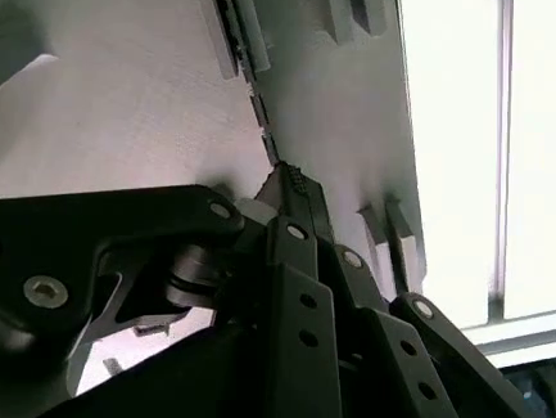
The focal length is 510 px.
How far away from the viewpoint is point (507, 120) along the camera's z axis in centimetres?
20.3

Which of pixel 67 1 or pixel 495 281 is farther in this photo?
pixel 495 281

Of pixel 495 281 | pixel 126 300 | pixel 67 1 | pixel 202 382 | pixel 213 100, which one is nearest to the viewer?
pixel 202 382

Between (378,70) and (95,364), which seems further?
(95,364)

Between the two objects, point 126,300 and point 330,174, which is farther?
point 330,174

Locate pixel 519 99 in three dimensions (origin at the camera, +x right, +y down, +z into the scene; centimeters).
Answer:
(9.2, -4.1, 19.9)

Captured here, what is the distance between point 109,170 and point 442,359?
0.139 metres

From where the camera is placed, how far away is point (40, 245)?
0.081m

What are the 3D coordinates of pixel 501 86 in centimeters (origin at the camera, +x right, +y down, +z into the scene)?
(8.3, -4.5, 19.5)

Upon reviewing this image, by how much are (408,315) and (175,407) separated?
69 millimetres

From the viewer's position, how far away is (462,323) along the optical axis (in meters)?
0.260

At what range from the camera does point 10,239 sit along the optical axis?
3.13 inches

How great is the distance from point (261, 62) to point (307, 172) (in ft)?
0.194

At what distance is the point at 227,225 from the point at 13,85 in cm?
11.2

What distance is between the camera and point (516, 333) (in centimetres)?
26.7

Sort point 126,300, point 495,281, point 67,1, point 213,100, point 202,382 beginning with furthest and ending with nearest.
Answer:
point 495,281 > point 213,100 > point 67,1 > point 126,300 > point 202,382

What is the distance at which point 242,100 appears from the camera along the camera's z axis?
0.607 feet

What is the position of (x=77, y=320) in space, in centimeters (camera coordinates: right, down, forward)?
(-2.9, 1.6, 7.2)

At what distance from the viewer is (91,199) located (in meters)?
0.098

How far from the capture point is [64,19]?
0.166 metres

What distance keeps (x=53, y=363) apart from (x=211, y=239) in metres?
0.044

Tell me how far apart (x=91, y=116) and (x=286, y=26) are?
0.076 m

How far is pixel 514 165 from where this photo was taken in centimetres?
21.3
